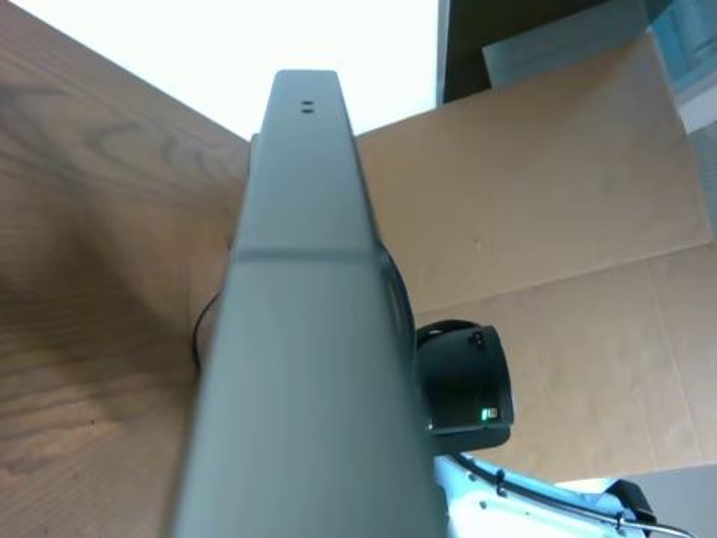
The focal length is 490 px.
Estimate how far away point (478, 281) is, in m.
1.02
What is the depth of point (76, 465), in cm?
33.4
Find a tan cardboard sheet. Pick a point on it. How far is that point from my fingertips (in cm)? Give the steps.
Where the fingertips would meet: pixel (310, 441), depth ~ 9.5 cm
Tan cardboard sheet: pixel (535, 181), depth ~ 97.8 cm
Ahead = object depth - fingertip depth = 97.8 - 9.5 = 88.3 cm
Right of the fingertips ~ 44.7 cm
Down from the fingertips ~ -21.3 cm
Total distance = sqrt(ahead**2 + right**2 + down**2) = sqrt(88.3**2 + 44.7**2 + (-21.3)**2) = 101.2 cm
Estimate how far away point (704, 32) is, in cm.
300.1
